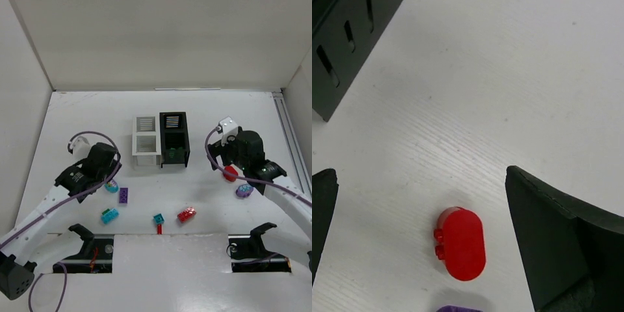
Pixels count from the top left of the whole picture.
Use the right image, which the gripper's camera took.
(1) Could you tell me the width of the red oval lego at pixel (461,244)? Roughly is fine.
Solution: 5 centimeters
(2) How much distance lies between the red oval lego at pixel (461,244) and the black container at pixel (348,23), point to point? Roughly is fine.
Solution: 21 centimeters
